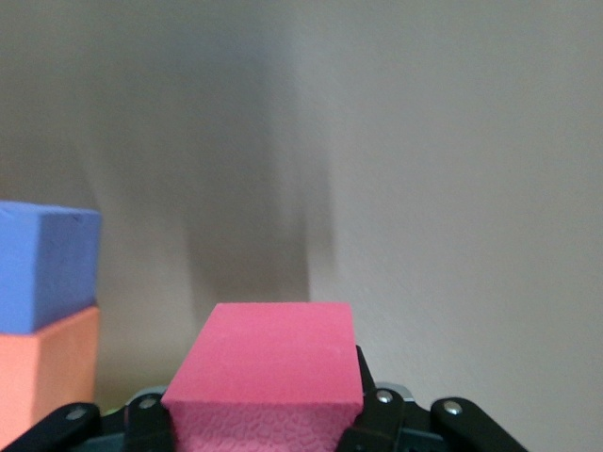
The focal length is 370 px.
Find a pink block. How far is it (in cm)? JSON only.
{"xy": [267, 380], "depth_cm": 11.9}
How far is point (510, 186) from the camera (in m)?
0.241
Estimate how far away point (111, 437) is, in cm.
10.3
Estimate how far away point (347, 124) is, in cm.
23.4
